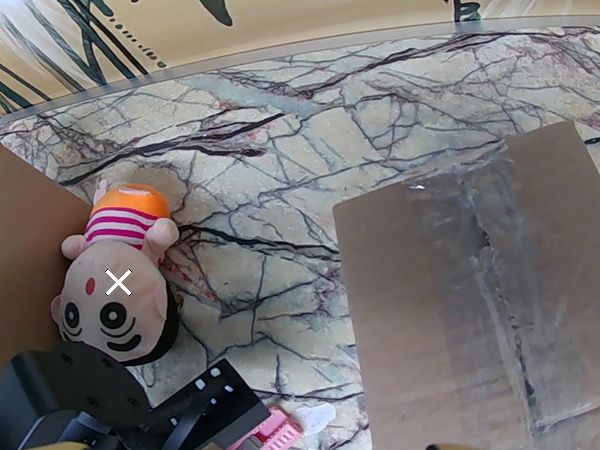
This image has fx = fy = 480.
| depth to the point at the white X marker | 14.3 inches |
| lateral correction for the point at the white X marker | left |
